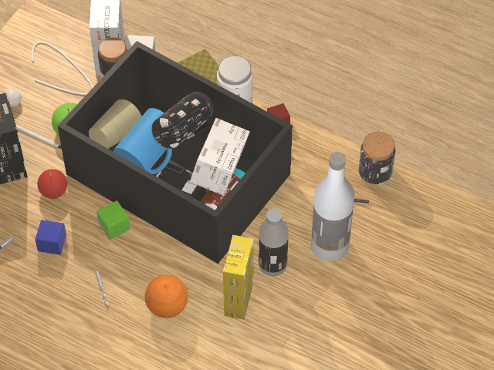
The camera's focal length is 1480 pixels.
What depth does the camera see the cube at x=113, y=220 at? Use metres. 2.92 m or so.
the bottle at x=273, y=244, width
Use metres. That'd be about 0.05 m.
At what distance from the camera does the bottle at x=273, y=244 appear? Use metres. 2.80 m, roughly.
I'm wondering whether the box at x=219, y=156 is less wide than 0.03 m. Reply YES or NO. NO
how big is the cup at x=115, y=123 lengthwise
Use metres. 0.11 m end to end.
